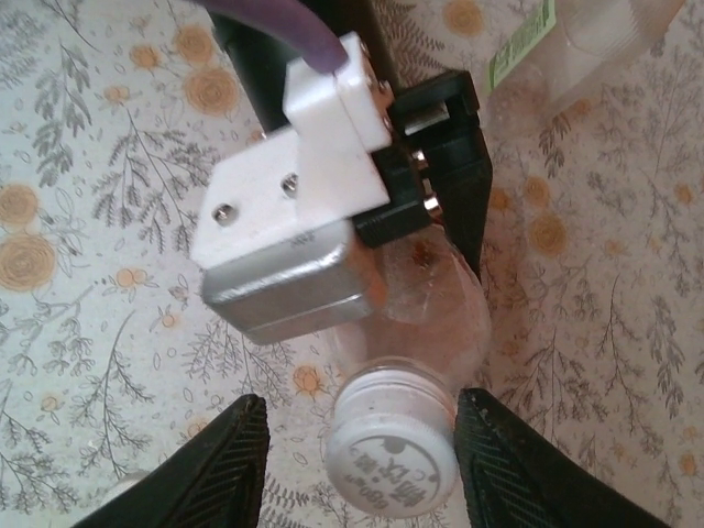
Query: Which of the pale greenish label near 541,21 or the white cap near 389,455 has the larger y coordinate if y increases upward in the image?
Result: The pale greenish label
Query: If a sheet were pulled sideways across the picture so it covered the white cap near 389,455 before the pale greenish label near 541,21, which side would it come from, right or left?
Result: Left
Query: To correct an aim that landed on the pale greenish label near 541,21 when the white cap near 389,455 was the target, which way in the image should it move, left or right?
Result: Left
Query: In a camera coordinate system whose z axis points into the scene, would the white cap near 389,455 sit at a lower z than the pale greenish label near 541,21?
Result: Yes
